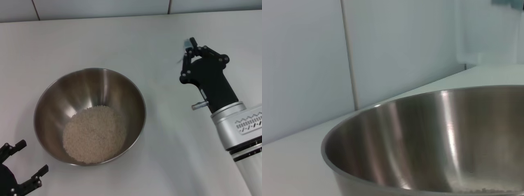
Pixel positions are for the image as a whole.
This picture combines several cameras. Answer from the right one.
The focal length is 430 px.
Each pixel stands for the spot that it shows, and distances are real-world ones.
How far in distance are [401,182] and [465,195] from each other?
0.583ft

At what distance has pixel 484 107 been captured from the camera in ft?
1.313

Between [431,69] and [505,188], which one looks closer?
[505,188]

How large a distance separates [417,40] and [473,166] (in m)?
0.515

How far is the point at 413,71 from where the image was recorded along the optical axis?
34.51 inches

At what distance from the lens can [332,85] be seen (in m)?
0.717

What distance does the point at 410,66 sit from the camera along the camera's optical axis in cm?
86.9

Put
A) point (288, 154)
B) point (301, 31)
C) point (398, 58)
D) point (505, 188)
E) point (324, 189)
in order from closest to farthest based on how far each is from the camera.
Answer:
point (505, 188)
point (324, 189)
point (288, 154)
point (301, 31)
point (398, 58)

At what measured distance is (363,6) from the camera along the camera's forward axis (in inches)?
29.49

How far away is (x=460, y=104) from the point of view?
405 millimetres

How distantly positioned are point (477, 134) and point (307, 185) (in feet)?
0.618

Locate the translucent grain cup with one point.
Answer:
(485, 26)

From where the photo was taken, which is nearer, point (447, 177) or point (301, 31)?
point (447, 177)

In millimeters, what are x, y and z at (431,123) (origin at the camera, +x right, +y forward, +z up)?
(37, 403, -24)

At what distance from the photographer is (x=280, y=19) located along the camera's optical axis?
24.71 inches

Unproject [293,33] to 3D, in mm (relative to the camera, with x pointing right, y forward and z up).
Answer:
(-152, 646, 99)

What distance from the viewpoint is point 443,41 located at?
0.948 meters
